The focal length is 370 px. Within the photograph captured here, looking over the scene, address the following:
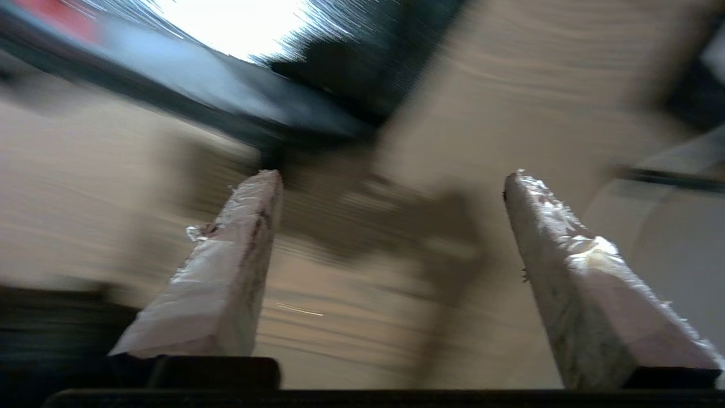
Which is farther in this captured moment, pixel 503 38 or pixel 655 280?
pixel 655 280

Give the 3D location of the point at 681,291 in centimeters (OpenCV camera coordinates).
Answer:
(46.4, 12.3, 53.0)

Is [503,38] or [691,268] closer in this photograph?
[503,38]

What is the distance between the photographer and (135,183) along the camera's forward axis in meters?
0.367

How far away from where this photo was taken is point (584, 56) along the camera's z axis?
42.5 centimetres

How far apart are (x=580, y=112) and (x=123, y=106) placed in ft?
1.663

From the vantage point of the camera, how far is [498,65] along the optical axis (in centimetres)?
40.7

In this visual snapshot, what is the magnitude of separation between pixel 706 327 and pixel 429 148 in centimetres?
45.3

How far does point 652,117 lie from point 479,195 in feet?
0.842

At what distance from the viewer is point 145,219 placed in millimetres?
383

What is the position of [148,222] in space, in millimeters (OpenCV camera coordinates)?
(-228, 16, 385)

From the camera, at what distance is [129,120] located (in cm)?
34.5

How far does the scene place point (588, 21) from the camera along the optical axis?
1.346ft

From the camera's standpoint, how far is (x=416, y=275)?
486mm

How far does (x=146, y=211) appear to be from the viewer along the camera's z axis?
380mm

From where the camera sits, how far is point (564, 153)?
0.468 meters

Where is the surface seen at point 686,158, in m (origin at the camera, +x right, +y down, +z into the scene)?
(0.454, -0.068, 0.511)

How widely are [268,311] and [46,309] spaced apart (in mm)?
234

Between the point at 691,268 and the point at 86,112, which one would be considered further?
the point at 691,268

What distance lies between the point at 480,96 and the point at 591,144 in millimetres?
179

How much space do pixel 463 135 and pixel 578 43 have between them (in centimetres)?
16.8
